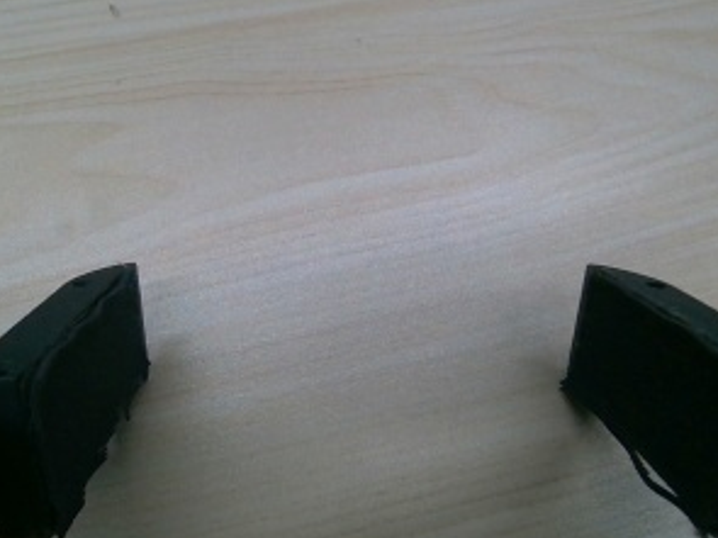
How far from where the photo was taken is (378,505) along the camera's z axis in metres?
0.09

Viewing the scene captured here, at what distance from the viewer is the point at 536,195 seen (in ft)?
0.41

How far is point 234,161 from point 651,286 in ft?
0.29

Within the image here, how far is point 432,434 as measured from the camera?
9.9 centimetres

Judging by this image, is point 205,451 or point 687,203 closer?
point 205,451

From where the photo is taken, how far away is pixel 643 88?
14.4 cm

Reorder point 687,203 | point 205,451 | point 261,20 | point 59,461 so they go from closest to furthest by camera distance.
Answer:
1. point 59,461
2. point 205,451
3. point 687,203
4. point 261,20

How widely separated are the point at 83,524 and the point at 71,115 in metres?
0.10

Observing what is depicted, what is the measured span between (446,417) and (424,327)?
1.8 cm

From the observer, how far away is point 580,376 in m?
0.10

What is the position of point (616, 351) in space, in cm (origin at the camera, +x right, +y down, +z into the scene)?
(3.8, 1.2, 8.1)

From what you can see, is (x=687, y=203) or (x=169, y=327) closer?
(x=169, y=327)

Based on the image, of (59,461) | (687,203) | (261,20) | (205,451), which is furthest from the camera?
(261,20)

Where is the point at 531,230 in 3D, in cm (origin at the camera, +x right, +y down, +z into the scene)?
(3.8, -0.9, 12.1)

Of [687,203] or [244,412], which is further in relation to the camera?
[687,203]

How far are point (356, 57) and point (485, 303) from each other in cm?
7.6

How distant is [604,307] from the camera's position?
0.271ft

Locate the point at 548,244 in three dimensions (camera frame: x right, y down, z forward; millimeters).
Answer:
(41, -5, 120)

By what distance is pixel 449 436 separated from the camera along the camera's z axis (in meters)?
0.10

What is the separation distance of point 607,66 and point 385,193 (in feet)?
0.24

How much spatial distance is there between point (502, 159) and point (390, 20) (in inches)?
2.18

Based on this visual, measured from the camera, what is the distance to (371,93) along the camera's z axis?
0.14 metres

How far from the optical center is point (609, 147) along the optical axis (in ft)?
0.44
